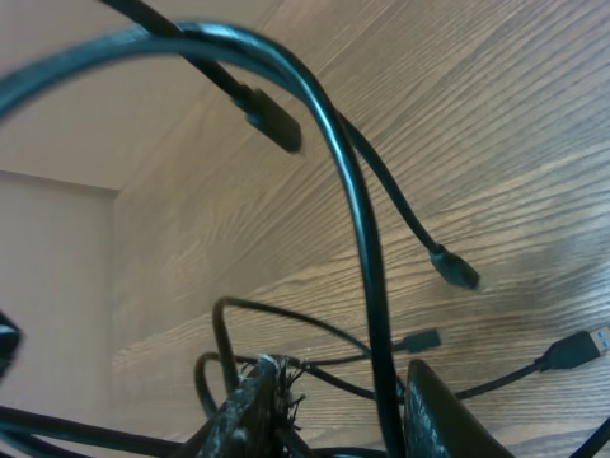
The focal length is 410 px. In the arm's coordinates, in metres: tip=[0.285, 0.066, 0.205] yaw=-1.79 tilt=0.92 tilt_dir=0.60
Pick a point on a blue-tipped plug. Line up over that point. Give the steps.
Blue-tipped plug: pixel (591, 342)
Going straight down, the gripper lands at: (599, 322)
Error right in the picture ≈ -0.006 m
Error up in the picture ≈ -0.012 m
Picture right, in the arm's axes = (cos(yaw), sin(yaw)) = (cos(-1.79), sin(-1.79)) = (-0.217, -0.976)
Picture up, in the arm's axes = (-sin(yaw), cos(yaw)) = (0.976, -0.217)
Move = error right × picture right + error up × picture up = -0.006 × (-0.217, -0.976) + (-0.012) × (0.976, -0.217) = (-0.010, 0.008) m
New position = tip + move = (0.285, 0.066) + (-0.010, 0.008) = (0.275, 0.074) m
Length of the move = √((-0.010)² + 0.008²) = 0.013 m
Lined up before moving (within 0.02 m)? 0.013 < 0.02, so yes
